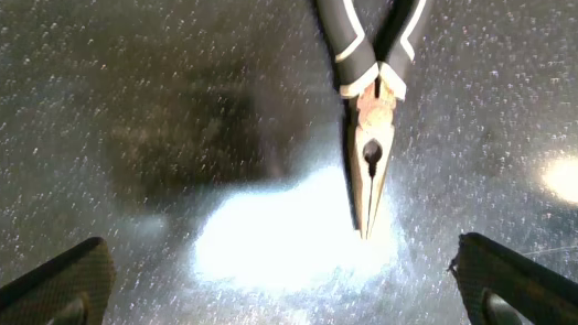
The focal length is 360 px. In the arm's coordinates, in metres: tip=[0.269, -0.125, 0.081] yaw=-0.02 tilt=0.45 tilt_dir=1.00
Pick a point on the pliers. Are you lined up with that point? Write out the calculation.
Pliers: pixel (373, 60)
Going straight down, the gripper lands at: (249, 193)
Error right in the image ≈ 0.052 m
Error up in the image ≈ 0.060 m
Image right, in the arm's axes = (cos(yaw), sin(yaw)) = (cos(-0.02), sin(-0.02)) = (1.000, -0.020)
Image up, in the arm's axes = (-sin(yaw), cos(yaw)) = (0.020, 1.000)
Move = error right × image right + error up × image up = 0.052 × (1.000, -0.020) + 0.060 × (0.020, 1.000) = (0.053, 0.059) m
Goal = tip + move = (0.269, -0.125) + (0.053, 0.059) = (0.322, -0.066) m
Length of the move = √(0.053² + 0.059²) = 0.079 m
Lined up (within 0.02 m)? 0.079 ≥ 0.02, so no
